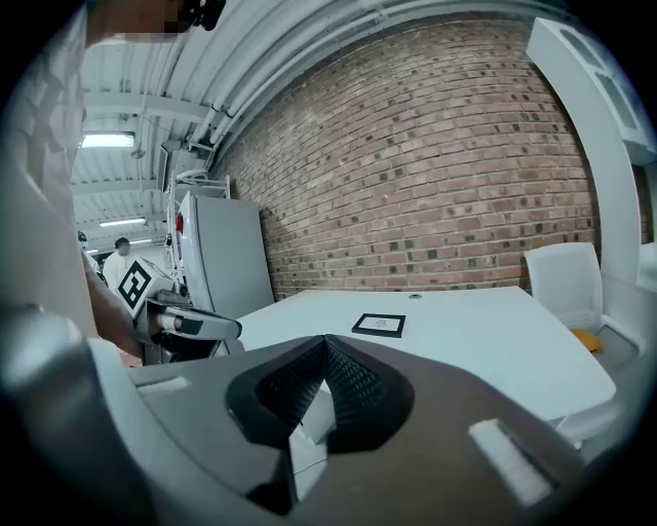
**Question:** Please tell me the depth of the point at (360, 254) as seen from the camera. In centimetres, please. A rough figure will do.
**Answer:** 84 cm

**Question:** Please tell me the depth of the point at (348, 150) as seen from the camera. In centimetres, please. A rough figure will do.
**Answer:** 76 cm

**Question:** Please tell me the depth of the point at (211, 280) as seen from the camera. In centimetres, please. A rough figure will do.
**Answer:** 85 cm

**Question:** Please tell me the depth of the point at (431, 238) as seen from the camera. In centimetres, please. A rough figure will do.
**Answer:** 63 cm

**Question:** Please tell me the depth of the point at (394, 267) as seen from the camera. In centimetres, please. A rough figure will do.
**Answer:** 75 cm

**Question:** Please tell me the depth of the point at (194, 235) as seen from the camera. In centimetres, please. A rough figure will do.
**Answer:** 77 cm

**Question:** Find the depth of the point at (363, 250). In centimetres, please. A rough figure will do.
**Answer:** 83 cm

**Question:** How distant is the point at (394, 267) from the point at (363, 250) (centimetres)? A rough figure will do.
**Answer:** 19 cm

